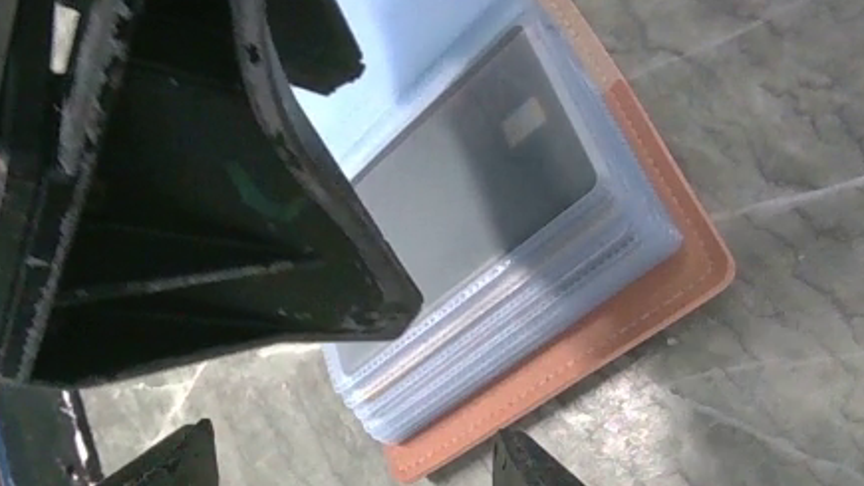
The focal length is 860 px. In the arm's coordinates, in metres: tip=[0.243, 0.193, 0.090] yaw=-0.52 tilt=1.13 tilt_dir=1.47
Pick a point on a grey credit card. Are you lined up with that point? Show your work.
Grey credit card: at (487, 165)
Going straight down, the gripper lands at: (579, 441)
Offset right in the image ~ -0.012 m
Offset up in the image ~ 0.067 m
Image right, in the arm's axes = (cos(yaw), sin(yaw)) = (cos(-0.52), sin(-0.52)) = (0.868, -0.497)
Image up, in the arm's axes = (-sin(yaw), cos(yaw)) = (0.497, 0.868)
Move = offset right * image right + offset up * image up = -0.012 * (0.868, -0.497) + 0.067 * (0.497, 0.868) = (0.023, 0.064) m
Target = tip + move = (0.243, 0.193) + (0.023, 0.064) = (0.266, 0.257) m
Distance to move = sqrt(0.023**2 + 0.064**2) = 0.068 m
Lined up (within 0.02 m)? 0.068 >= 0.02, so no
